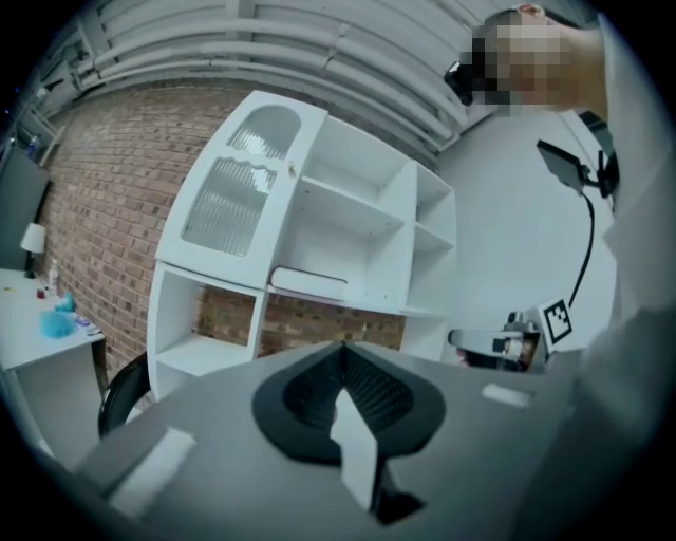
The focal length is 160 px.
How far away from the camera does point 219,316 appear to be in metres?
0.549

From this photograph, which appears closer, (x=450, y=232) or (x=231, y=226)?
(x=231, y=226)

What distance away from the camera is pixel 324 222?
0.684 meters

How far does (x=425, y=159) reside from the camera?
1149 mm

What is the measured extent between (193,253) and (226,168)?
0.237 m

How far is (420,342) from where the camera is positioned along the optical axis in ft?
2.150

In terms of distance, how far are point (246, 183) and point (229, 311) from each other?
503mm

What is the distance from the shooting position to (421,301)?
2.328 feet

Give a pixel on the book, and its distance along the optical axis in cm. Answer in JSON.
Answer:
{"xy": [307, 284], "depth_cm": 35.5}

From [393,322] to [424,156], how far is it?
1.370 meters

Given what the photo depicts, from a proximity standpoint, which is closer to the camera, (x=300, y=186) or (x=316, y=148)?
(x=300, y=186)

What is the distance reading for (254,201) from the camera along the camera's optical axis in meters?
0.360

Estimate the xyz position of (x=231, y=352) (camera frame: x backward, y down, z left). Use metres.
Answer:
(-0.429, 0.296, 0.356)

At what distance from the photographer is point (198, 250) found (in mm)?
298

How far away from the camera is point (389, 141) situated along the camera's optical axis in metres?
1.003

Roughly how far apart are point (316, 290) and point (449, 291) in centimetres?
56.5

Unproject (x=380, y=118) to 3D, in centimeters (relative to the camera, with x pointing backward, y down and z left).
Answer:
(-102.0, -118.0, -33.7)

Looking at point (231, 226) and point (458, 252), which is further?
point (458, 252)
